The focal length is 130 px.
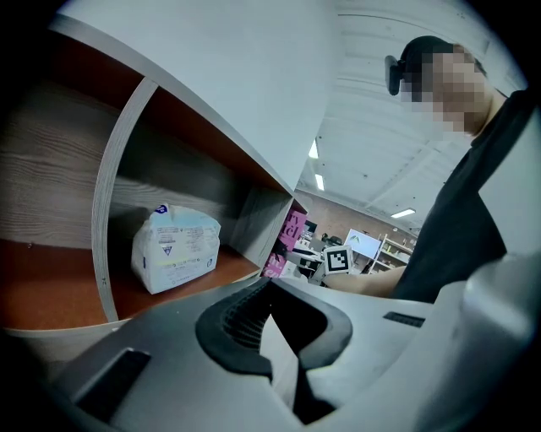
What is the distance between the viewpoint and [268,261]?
1.351 ft

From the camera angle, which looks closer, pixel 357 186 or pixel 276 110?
pixel 276 110

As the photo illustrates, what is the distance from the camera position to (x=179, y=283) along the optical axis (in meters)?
0.142

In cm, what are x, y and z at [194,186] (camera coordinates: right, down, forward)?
(-14.7, -5.9, 22.5)

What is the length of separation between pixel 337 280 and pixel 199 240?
33.9 centimetres

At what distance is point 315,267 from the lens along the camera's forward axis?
1.080 ft

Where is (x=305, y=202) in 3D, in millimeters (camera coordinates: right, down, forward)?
(154, -58, 544)

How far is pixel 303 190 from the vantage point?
4.665m

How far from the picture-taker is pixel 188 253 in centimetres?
16.5

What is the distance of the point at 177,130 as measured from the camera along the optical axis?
0.122m

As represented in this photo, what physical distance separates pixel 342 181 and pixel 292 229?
3.869 metres

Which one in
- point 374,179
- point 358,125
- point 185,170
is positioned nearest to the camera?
point 185,170

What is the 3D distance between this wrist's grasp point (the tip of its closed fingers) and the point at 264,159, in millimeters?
141

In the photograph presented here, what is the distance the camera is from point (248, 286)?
8.9 cm

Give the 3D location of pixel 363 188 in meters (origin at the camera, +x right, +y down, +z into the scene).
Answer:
(2.690, -0.796, 3.160)

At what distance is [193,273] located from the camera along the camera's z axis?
170mm

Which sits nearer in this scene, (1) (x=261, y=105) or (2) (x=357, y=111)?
(1) (x=261, y=105)

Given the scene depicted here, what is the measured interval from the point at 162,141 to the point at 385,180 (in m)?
3.635

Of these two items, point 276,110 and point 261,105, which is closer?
point 261,105

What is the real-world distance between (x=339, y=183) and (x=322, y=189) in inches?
28.33

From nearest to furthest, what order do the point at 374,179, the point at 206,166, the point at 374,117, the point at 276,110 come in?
the point at 206,166 → the point at 276,110 → the point at 374,117 → the point at 374,179

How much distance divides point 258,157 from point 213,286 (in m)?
0.213

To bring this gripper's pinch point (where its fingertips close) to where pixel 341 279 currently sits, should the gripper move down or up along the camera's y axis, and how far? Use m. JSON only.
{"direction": "down", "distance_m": 0.116}

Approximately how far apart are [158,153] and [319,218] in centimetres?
468.4

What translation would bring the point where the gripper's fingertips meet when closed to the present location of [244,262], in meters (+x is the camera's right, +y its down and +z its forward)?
(-0.073, 0.067, 0.203)

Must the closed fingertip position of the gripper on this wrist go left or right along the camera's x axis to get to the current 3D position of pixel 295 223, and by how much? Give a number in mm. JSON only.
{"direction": "right", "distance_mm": 71}

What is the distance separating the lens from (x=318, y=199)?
4.603 m
